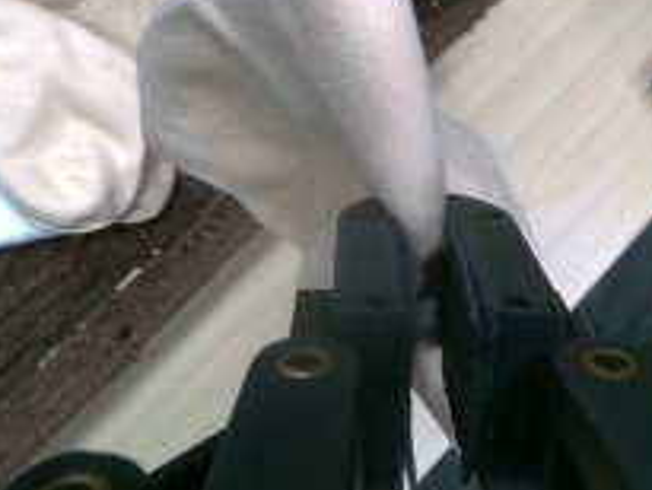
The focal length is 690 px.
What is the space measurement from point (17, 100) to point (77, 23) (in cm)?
4.4

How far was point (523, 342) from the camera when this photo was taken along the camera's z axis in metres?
0.077

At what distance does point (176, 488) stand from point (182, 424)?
1.085 ft

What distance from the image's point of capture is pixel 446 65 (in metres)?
0.412

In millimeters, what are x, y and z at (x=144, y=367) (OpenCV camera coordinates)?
(-96, 65, 375)

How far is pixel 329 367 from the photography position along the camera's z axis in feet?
0.231

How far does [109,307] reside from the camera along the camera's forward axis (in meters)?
0.351

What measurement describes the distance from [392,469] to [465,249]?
0.097 ft

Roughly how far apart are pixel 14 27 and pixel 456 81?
0.243 meters

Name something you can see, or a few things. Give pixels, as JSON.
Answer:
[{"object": "beige cloth", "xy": [316, 90]}]

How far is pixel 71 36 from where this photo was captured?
1.020ft

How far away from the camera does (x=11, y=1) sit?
303mm

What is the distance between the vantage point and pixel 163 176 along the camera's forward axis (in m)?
0.355

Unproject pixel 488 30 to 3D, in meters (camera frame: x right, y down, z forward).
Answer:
(0.101, -0.133, 0.417)

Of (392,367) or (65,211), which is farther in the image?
(65,211)

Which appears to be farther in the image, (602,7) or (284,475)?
(602,7)

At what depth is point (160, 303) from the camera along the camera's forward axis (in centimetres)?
27.7

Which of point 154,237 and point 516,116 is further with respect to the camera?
point 516,116
